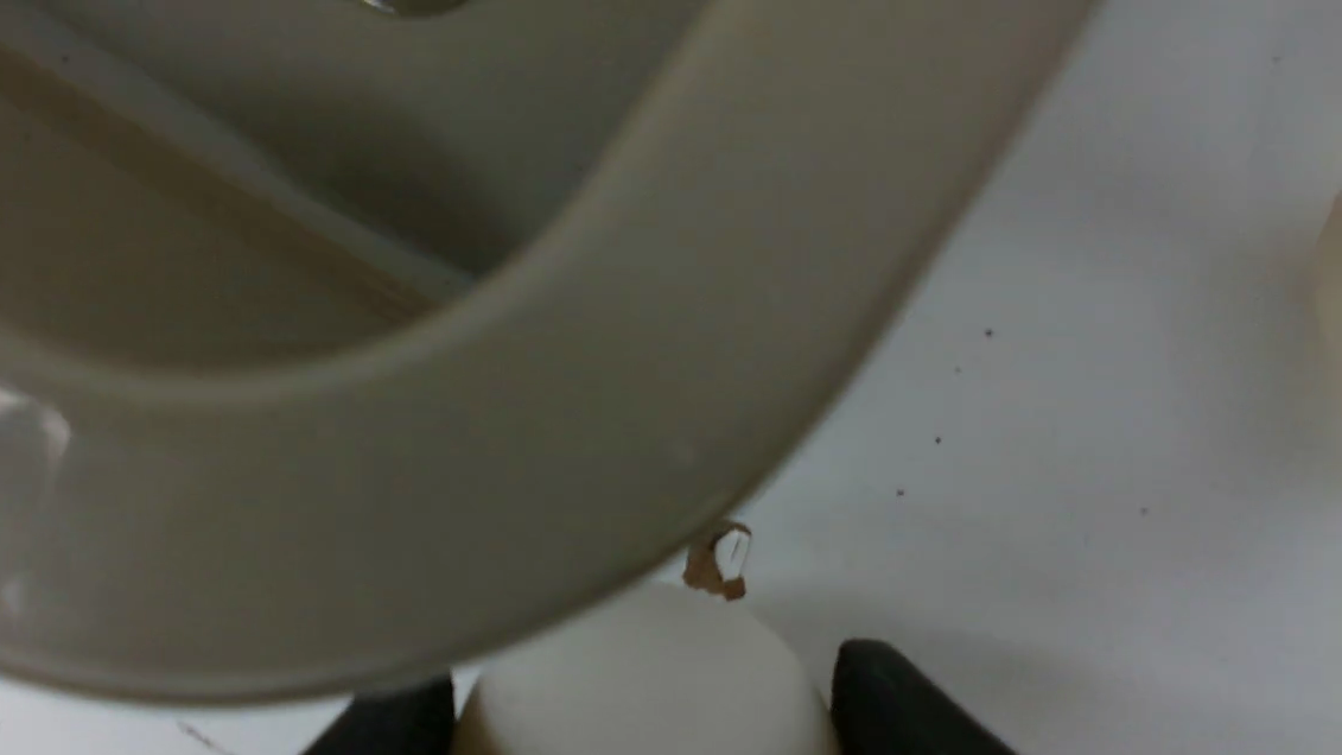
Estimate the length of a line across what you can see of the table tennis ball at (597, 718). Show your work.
Actual span: about 3.5 cm
Endpoints: (462, 718), (828, 718)
Span in pixels = 828 - 462 = 366 px
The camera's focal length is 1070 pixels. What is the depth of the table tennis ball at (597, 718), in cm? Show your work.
Depth = focal length * actual span / span in pixels = 1070 * 3.5 / 366 = 10.2 cm
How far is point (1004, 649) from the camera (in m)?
0.132
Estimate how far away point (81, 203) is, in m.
0.145
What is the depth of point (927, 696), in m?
0.100
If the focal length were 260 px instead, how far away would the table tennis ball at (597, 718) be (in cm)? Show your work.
Depth = focal length * actual span / span in pixels = 260 * 3.5 / 366 = 2.5 cm
